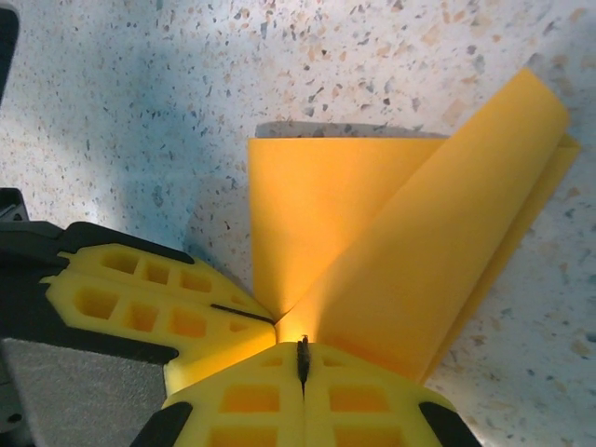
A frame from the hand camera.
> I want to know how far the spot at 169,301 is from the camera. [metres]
0.10
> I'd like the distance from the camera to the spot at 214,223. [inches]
5
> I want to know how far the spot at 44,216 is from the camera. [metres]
0.24
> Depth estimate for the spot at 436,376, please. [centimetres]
9
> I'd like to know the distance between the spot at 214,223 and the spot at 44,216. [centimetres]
17
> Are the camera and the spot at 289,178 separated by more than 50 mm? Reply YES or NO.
YES.
